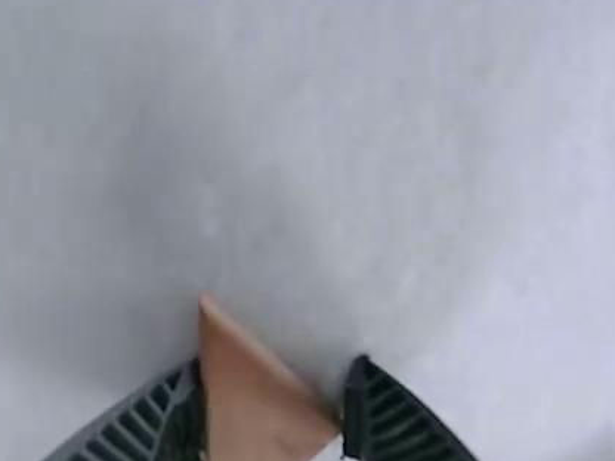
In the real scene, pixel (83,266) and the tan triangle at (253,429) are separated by 1.6 in, point to point.
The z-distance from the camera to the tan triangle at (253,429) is 4.6 in.
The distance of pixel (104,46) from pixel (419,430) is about 3.1 in.
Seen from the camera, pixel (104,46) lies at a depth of 4.0 in.
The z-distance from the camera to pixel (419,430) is 4.2 in.
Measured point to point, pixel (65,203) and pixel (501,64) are 2.9 in apart.
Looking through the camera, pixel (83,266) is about 4.4 in away.
